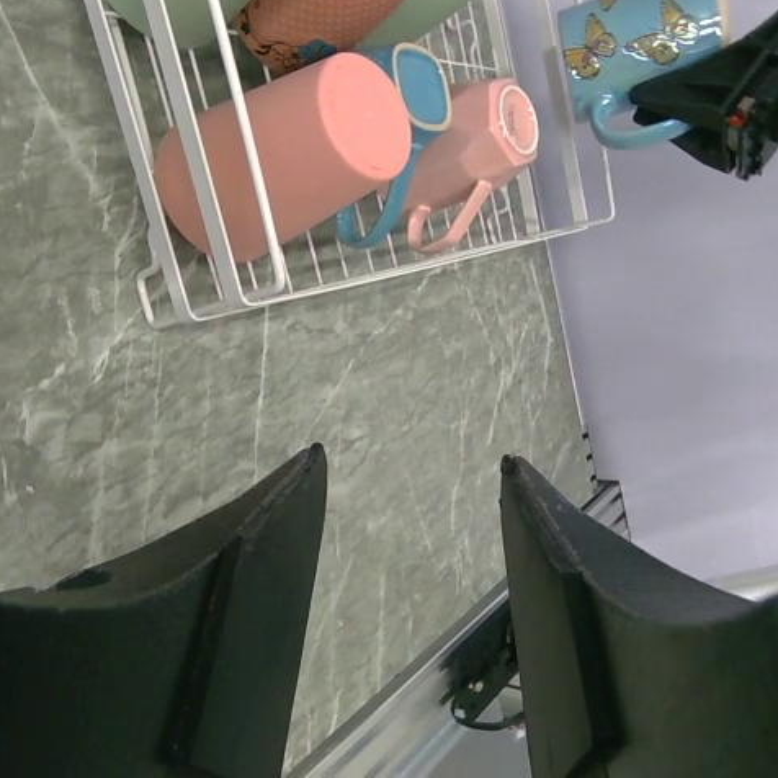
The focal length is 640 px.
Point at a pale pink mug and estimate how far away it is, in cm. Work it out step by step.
Pixel: (491, 141)
Edges: (434, 252), (511, 81)
Size in pixels = sqrt((511 - 434)^2 + (252 - 81)^2) = 188 px
Physical size ≈ 12.7 cm
Depth = focal length * physical size / size in pixels = 640 * 12.7 / 188 = 43.2 cm
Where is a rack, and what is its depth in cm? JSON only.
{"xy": [224, 283], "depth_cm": 32.3}
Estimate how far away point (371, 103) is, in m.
0.304
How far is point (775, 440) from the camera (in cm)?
73.2
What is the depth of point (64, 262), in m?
0.358
